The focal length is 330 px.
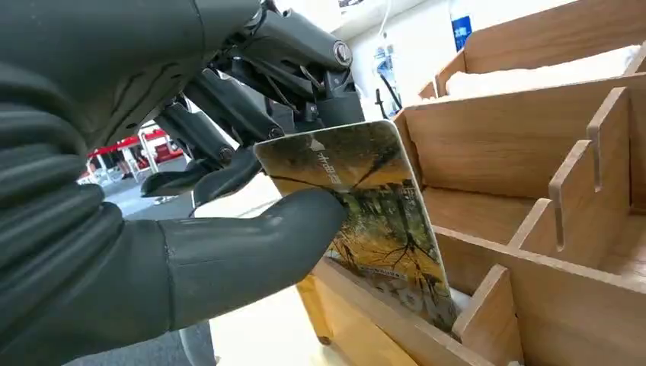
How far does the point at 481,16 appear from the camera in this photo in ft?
1.488

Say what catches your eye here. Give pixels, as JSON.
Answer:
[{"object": "card", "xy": [358, 207]}, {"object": "box", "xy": [533, 229]}]

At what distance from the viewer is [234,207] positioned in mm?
507
